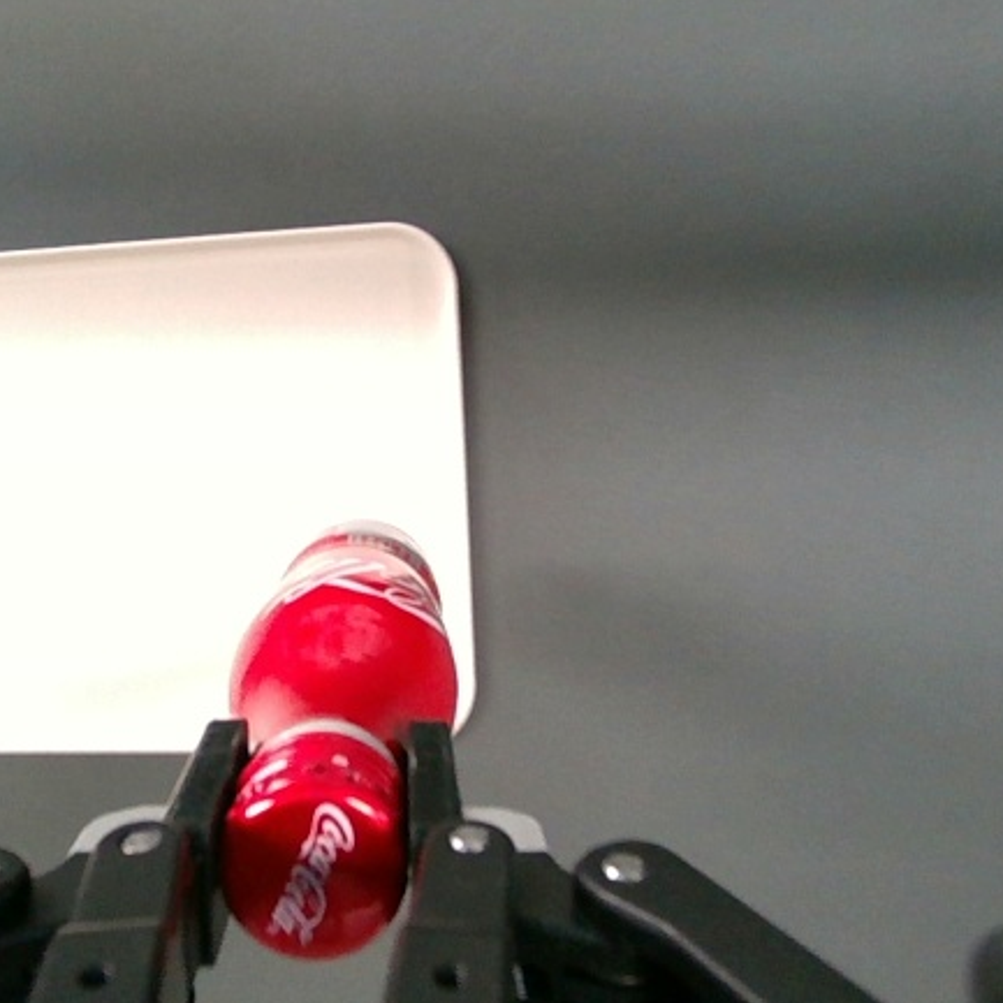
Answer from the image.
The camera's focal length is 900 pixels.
The red cap — depth (inches)? Roughly is fine. Leave out the unit. 4
Would the red cap make it through a 1.6 in-wide passage? True or false? True
How far away does the bottle sit from the point where this was shot (inches)? Roughly is fine. Leave out the unit. 6
